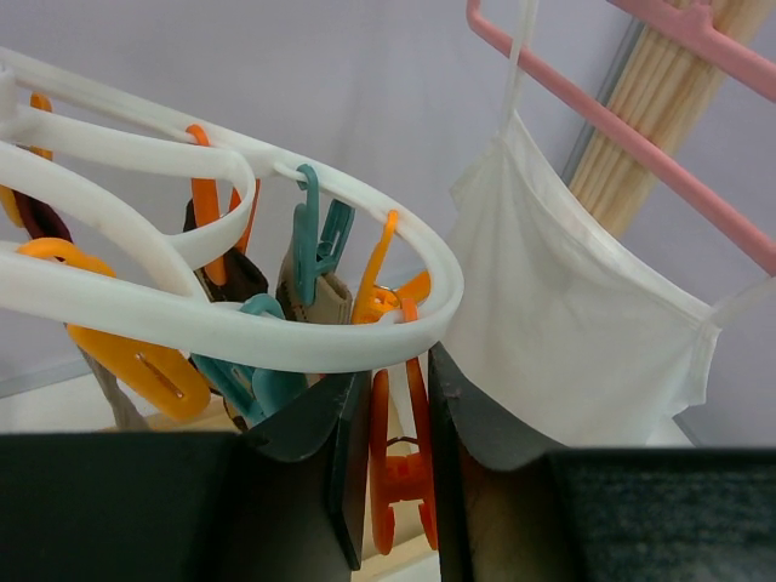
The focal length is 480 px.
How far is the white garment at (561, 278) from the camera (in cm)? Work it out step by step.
Physical size ≈ 24.4 cm
Endpoints: (452, 189), (705, 397)
Size in pixels = sqrt((705 - 452)^2 + (397 - 189)^2) = 328 px
Distance = focal length * physical size / size in pixels = 480 * 24.4 / 328 = 35.7 cm
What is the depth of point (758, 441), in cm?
58.6
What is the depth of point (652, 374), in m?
0.286
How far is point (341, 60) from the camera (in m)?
0.464
